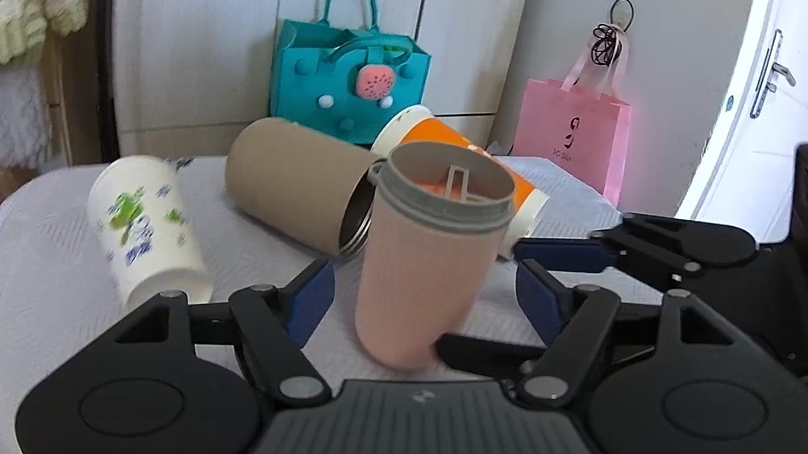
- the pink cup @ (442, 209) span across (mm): 58
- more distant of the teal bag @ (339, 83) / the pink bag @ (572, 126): pink bag
